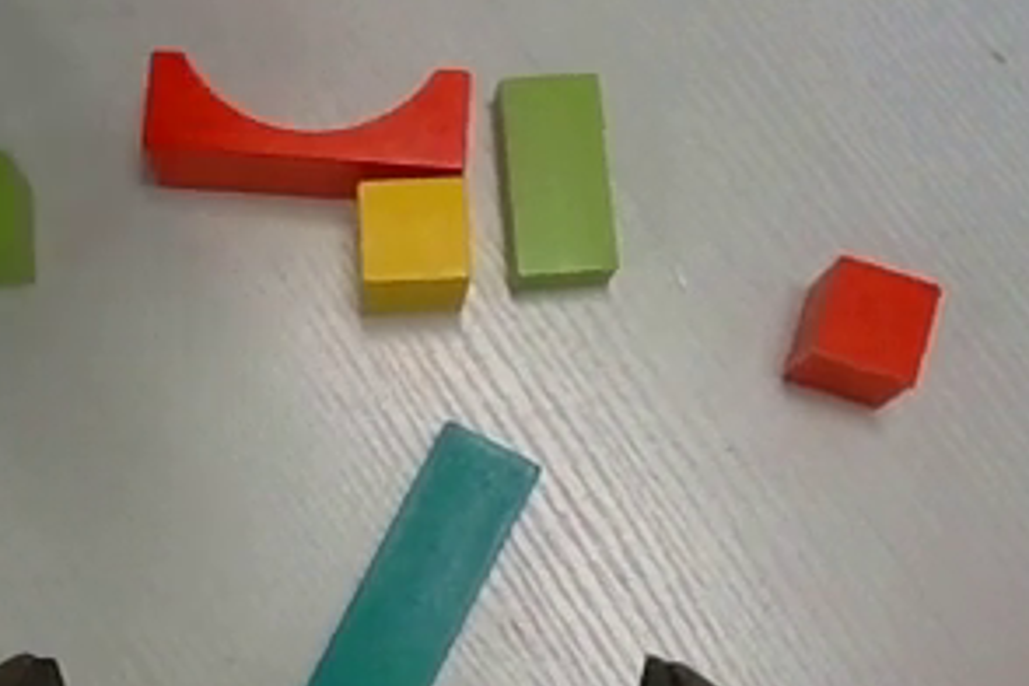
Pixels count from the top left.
Input: If the picture were mirrored top-to-bottom, would the lime-green oblong block at 554,173 then sit nearer the top edge than the flat teal wooden bar?
Output: no
Input: Pulling a blind down over this picture from the top, which disappears first: the flat teal wooden bar or the lime-green oblong block at 554,173?
Output: the lime-green oblong block
